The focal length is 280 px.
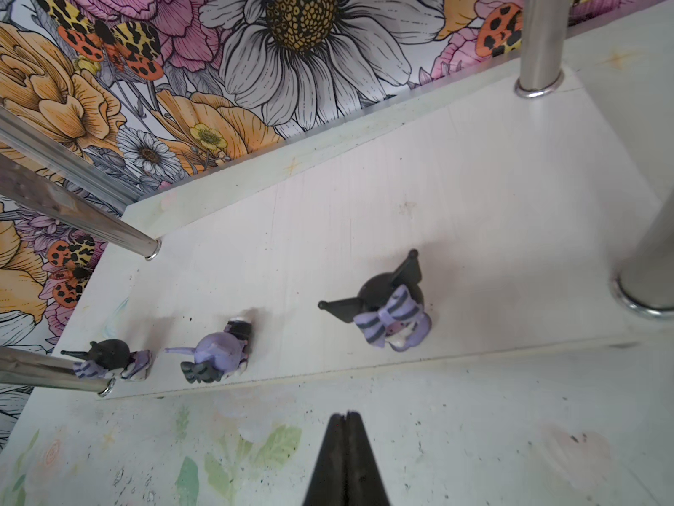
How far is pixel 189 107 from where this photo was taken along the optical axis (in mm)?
502

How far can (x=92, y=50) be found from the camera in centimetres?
44.3

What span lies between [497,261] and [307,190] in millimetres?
187

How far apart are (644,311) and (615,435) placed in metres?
0.084

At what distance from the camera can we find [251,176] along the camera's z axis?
491 mm

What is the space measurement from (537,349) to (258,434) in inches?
9.82

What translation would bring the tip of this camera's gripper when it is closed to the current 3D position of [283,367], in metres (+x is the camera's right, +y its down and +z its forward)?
(-0.042, 0.026, 0.119)

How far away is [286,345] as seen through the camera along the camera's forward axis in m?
0.219

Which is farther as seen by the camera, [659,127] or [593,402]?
[659,127]

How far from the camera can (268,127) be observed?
1.676ft

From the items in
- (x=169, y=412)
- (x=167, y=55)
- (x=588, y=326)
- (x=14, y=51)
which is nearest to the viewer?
(x=588, y=326)

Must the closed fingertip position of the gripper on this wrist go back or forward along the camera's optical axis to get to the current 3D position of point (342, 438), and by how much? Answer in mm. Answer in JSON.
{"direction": "back", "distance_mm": 17}

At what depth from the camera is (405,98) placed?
0.410 meters

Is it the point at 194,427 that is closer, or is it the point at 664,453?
the point at 664,453

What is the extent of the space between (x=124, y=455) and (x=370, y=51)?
0.571 meters

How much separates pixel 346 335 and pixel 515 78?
23.0cm

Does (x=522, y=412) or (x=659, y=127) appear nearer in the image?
(x=522, y=412)

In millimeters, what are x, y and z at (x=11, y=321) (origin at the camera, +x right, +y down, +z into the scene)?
(-630, 123, 559)

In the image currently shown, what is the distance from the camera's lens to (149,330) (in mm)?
318

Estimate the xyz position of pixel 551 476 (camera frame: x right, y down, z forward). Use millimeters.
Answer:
(131, 127, 162)

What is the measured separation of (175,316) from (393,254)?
245 mm

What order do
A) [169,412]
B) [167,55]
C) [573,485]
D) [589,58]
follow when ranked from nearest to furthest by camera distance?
[573,485], [589,58], [169,412], [167,55]

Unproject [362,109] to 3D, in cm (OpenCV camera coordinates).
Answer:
(4.1, -20.7, 45.0)

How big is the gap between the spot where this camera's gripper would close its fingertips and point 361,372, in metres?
0.100

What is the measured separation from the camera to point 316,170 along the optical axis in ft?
0.981

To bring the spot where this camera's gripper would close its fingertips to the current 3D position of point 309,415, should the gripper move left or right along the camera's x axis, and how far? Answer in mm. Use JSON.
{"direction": "left", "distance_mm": 26}

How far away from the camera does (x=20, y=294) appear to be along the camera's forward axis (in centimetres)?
57.4
